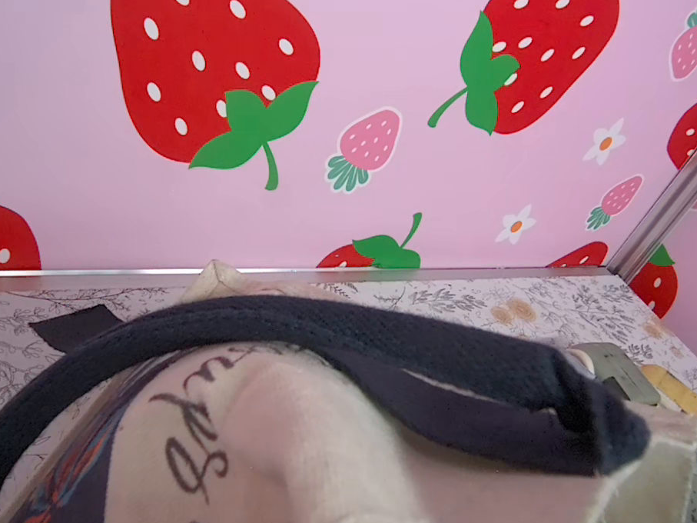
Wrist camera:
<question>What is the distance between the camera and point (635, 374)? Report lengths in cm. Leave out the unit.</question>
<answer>52.0</answer>
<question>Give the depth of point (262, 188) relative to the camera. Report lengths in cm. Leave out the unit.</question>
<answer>50.0</answer>
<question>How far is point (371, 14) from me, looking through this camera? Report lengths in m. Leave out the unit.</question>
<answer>0.430</answer>
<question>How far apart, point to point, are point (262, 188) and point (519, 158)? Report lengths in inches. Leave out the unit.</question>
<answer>12.1</answer>
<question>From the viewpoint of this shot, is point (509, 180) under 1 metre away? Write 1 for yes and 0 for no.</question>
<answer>1</answer>
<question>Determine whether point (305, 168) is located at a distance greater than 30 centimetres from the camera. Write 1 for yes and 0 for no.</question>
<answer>1</answer>
